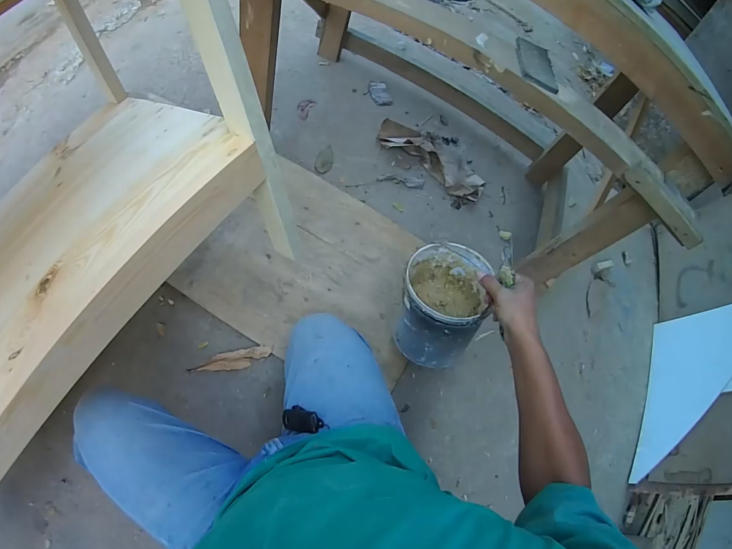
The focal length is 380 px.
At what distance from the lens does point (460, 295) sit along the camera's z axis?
799 millimetres

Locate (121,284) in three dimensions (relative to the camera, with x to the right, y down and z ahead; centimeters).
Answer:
(-27.1, 1.0, 36.4)

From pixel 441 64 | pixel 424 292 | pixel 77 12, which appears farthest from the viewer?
pixel 441 64

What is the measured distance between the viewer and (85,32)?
0.45 metres

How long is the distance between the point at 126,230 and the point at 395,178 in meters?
0.79

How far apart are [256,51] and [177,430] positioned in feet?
2.40

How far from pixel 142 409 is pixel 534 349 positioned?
1.804 feet

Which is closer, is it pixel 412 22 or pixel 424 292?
pixel 412 22

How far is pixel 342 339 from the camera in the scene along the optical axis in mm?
675

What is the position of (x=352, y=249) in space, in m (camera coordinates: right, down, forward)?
(-0.032, -0.061, 0.926)

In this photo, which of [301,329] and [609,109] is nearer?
[301,329]

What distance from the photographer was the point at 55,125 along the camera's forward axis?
84.5cm

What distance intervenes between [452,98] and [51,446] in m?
1.61

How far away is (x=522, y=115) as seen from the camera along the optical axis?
1.42 meters

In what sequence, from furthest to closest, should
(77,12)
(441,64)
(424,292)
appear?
1. (441,64)
2. (424,292)
3. (77,12)

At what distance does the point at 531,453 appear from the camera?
38.2cm

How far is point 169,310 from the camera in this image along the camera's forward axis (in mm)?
760

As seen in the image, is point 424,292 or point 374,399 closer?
point 374,399

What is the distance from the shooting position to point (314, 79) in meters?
1.14

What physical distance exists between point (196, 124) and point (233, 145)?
0.335ft

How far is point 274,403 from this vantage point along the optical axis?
30.04 inches

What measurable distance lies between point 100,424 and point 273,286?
19.24 inches

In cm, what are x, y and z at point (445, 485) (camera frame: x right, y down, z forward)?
(20.9, 48.8, 79.6)
